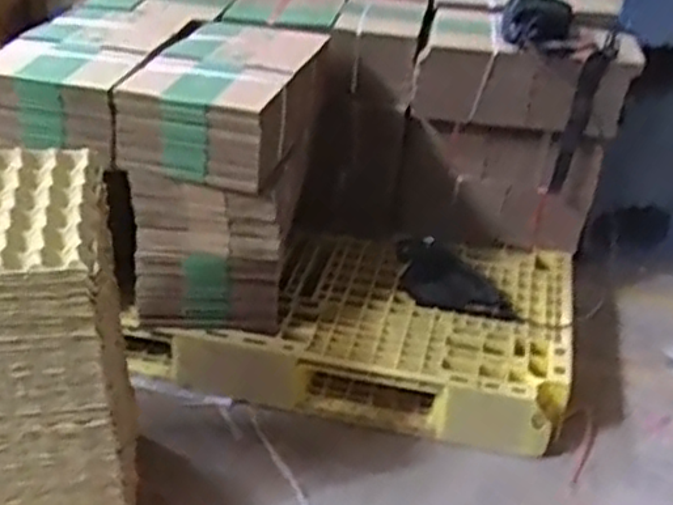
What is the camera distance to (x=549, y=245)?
80.04 inches

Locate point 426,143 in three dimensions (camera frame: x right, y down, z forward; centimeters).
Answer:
(20.1, -24.5, 195.8)

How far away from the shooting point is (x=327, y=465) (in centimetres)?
160.9

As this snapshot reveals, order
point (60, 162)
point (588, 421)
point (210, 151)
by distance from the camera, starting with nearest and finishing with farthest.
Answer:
1. point (60, 162)
2. point (210, 151)
3. point (588, 421)

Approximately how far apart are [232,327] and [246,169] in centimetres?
34.6

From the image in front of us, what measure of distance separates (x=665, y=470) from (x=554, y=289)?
0.44 metres

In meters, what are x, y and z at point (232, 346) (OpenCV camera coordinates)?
(-0.206, 0.185, 1.695)

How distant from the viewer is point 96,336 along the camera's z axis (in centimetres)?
118.4

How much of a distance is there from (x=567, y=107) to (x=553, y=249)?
368 mm

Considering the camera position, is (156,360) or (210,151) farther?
(156,360)

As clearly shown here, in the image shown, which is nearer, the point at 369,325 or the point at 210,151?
the point at 210,151

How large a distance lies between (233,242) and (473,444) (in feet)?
1.99

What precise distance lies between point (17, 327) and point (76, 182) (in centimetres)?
24.3

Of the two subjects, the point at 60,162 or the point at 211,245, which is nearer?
the point at 60,162

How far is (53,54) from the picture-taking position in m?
1.71

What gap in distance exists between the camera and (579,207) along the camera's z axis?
1.99m

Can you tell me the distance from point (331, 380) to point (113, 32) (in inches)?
34.76

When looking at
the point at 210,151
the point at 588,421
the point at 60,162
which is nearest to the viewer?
the point at 60,162

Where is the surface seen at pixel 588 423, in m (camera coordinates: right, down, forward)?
(0.491, 0.333, 1.684)

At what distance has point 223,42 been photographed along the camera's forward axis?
1.75 metres

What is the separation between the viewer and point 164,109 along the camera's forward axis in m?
1.51

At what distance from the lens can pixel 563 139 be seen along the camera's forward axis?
1855 millimetres

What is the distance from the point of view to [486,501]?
156.8cm
